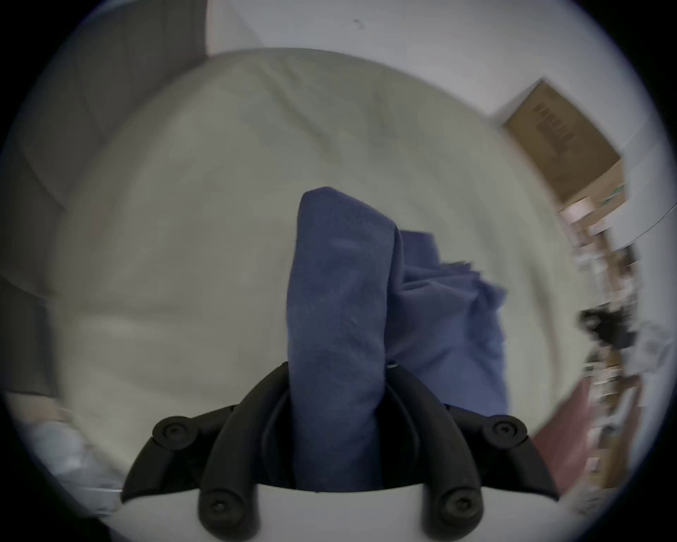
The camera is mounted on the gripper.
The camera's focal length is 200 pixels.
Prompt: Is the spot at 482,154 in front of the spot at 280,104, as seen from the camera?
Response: nope

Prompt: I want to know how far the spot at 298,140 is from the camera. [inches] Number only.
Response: 6.4

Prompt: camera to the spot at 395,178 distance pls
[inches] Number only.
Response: 6.7

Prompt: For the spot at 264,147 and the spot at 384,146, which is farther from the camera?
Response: spot at 384,146

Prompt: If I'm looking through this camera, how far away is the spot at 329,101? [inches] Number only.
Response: 7.9

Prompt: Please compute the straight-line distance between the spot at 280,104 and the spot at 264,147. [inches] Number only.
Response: 3.7

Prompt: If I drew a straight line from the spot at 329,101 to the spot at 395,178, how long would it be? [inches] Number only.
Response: 6.0

